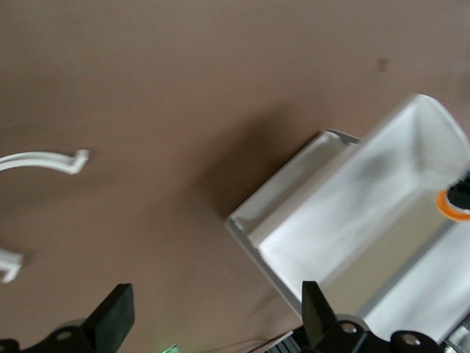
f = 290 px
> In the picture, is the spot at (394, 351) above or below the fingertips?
below
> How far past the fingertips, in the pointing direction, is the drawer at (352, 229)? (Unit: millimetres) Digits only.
277
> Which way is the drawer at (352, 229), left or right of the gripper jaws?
right
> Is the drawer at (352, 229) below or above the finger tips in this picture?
above
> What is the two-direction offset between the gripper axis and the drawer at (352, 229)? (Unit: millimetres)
190 to the right and 39 down
